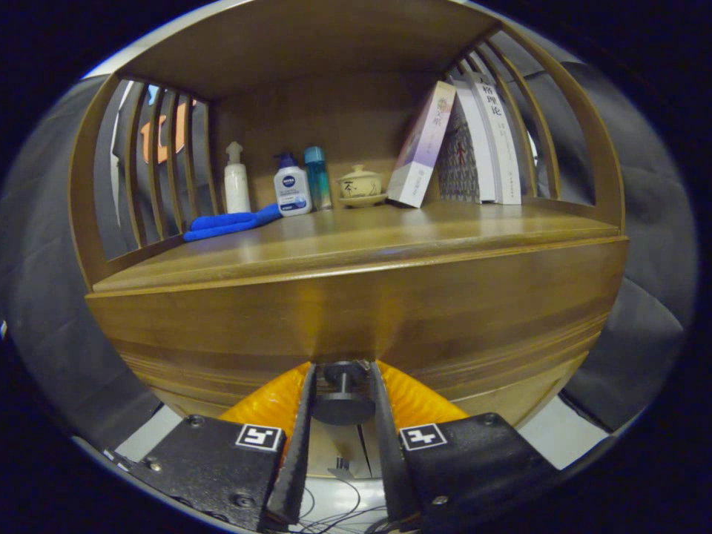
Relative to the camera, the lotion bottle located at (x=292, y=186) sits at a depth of 40 cm.
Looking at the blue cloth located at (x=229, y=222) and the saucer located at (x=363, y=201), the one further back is the saucer.
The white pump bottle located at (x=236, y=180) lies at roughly 39 cm from the camera.
